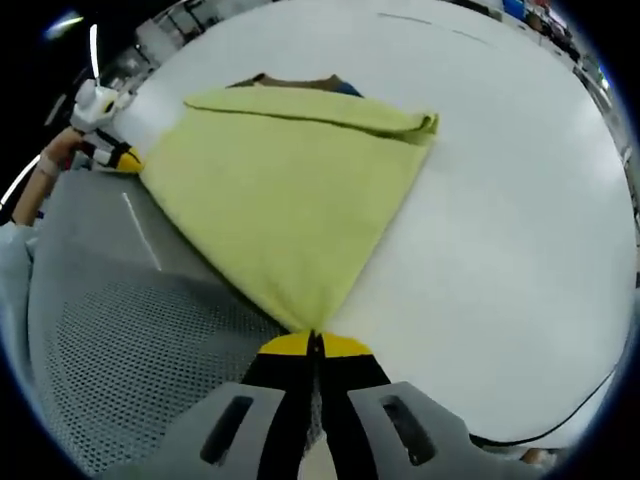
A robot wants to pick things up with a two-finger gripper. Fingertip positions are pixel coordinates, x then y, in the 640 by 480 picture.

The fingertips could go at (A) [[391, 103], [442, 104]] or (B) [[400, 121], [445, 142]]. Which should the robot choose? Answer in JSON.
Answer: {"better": "B", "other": "misses"}

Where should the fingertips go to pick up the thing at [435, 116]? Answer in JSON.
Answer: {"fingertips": [[406, 116], [446, 136]]}

